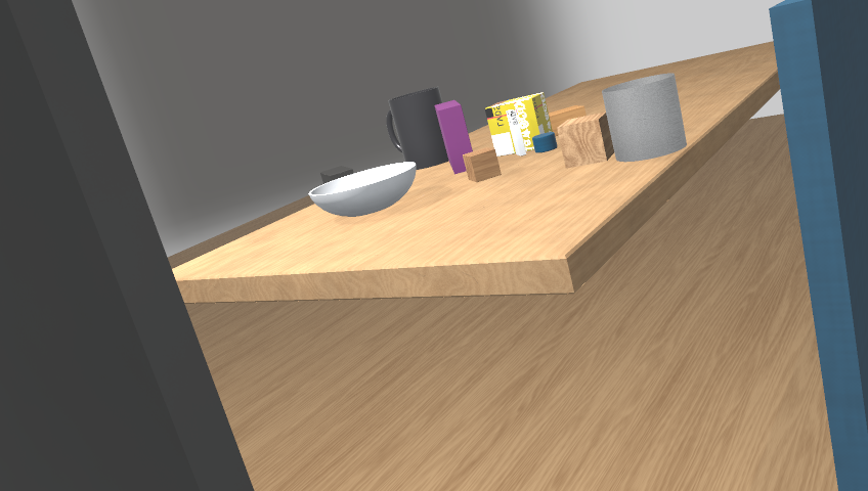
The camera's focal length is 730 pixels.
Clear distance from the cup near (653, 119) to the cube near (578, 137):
0.3 in
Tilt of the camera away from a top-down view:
76°
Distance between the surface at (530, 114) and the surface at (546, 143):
2.1 in
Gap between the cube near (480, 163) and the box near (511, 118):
3.1 in
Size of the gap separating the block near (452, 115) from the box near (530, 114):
1.3 in
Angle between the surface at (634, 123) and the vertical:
0°
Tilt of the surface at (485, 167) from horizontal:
90°
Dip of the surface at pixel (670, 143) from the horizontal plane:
90°
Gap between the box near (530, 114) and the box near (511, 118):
0.3 in
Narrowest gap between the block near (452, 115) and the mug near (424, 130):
0.3 in
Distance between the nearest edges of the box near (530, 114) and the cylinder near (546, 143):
0.2 in
